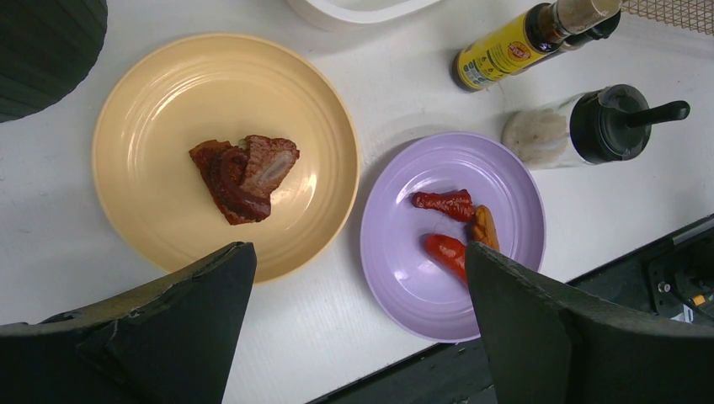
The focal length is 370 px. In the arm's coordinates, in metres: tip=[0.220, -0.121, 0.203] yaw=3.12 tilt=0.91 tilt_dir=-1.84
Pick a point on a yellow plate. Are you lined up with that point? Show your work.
Yellow plate: pixel (224, 87)
Going straight down, the gripper lands at: (299, 226)
Offset right in the image ~ -0.062 m
Offset up in the image ~ 0.115 m
Image right, in the arm's axes = (cos(yaw), sin(yaw)) = (cos(3.12), sin(3.12)) = (-1.000, 0.022)
Image up, in the arm's axes = (-sin(yaw), cos(yaw)) = (-0.022, -1.000)
Move = offset right * image right + offset up * image up = -0.062 * (-1.000, 0.022) + 0.115 * (-0.022, -1.000) = (0.059, -0.116) m
New position = tip + move = (0.220, -0.121) + (0.059, -0.116) = (0.279, -0.237) m
Distance to move = sqrt(0.059**2 + (-0.116)**2) = 0.130 m
Lined up (within 0.02 m)? 0.130 >= 0.02, so no
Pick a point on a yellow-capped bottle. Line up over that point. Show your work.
Yellow-capped bottle: pixel (529, 38)
Going straight down, the gripper lands at: (299, 226)
Offset right in the image ~ 0.156 m
Offset up in the image ~ 0.143 m
Image right, in the arm's axes = (cos(yaw), sin(yaw)) = (cos(3.12), sin(3.12)) = (-1.000, 0.022)
Image up, in the arm's axes = (-sin(yaw), cos(yaw)) = (-0.022, -1.000)
Move = offset right * image right + offset up * image up = 0.156 * (-1.000, 0.022) + 0.143 * (-0.022, -1.000) = (-0.159, -0.140) m
New position = tip + move = (0.220, -0.121) + (-0.159, -0.140) = (0.061, -0.261) m
Distance to move = sqrt((-0.159)**2 + (-0.140)**2) = 0.212 m
Lined up already (within 0.02 m)? 0.212 >= 0.02, so no
